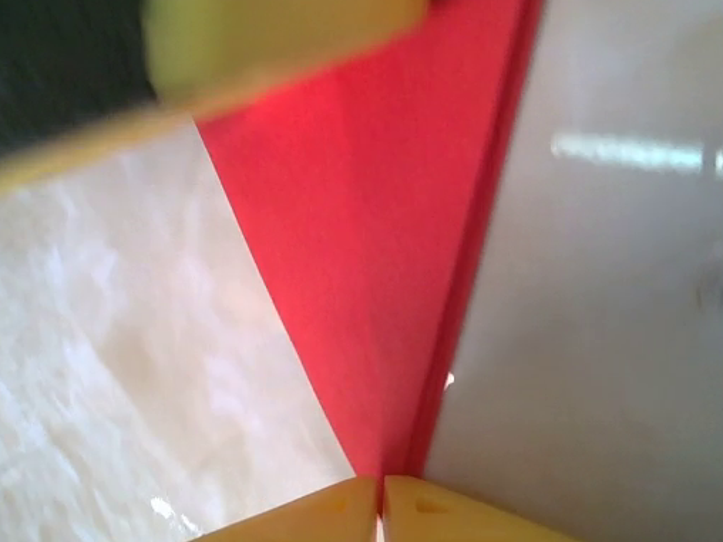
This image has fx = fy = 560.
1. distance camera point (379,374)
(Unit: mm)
87 millimeters
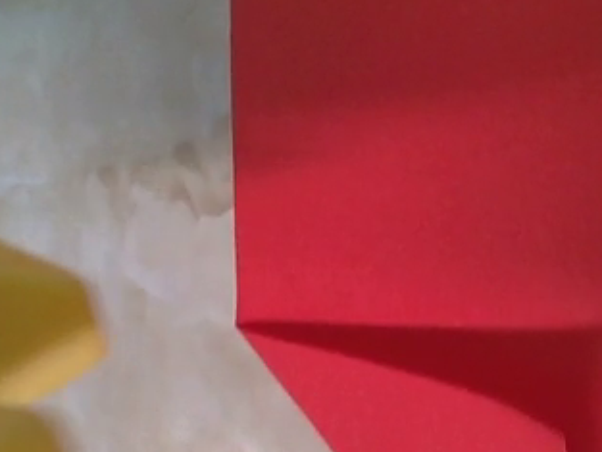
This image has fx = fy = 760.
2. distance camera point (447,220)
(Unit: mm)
158 millimeters
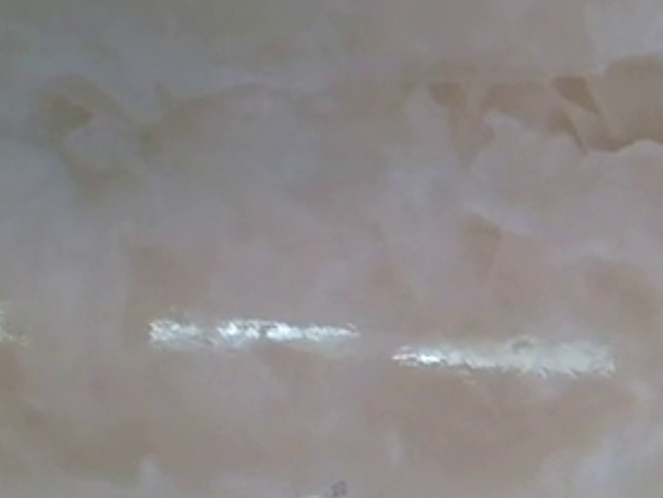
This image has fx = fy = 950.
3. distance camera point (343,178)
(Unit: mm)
236 millimeters
